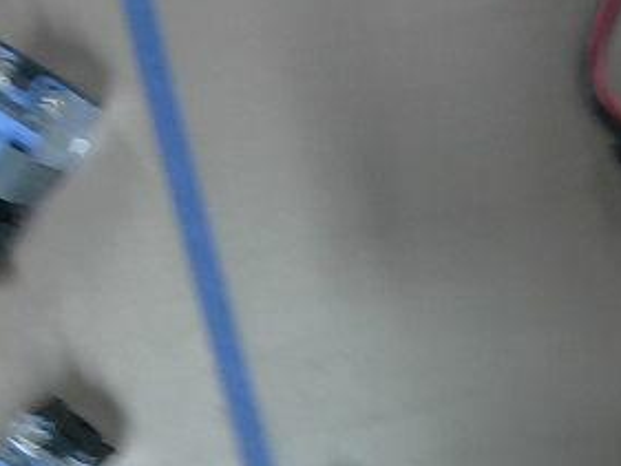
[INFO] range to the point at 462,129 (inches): 13.1
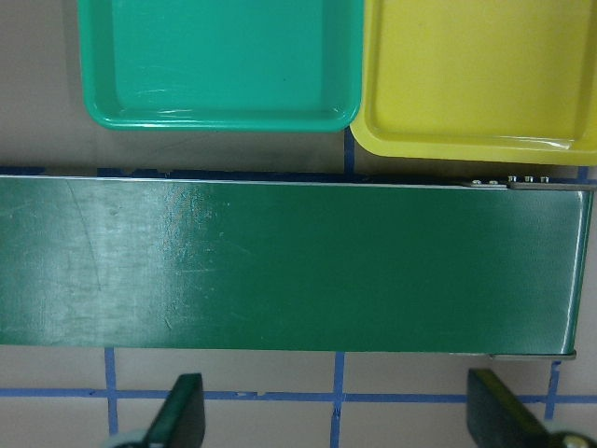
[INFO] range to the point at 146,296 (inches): 14.8
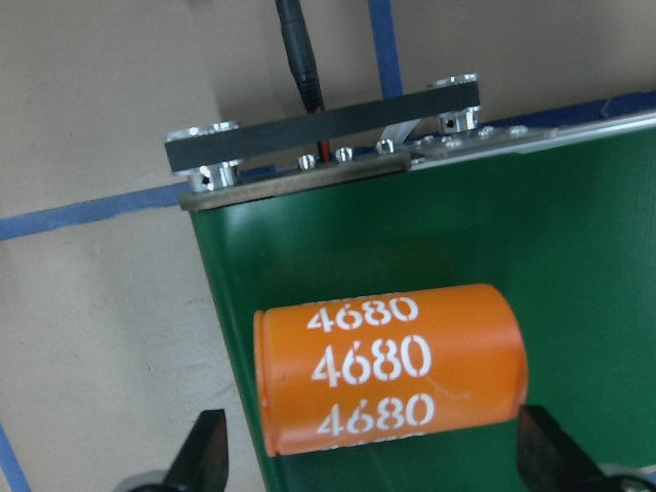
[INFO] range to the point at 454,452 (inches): 7.8
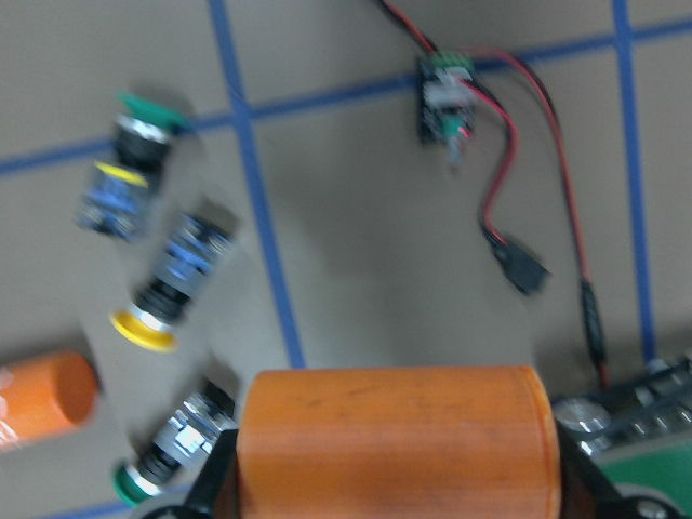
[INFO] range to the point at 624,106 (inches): 12.7
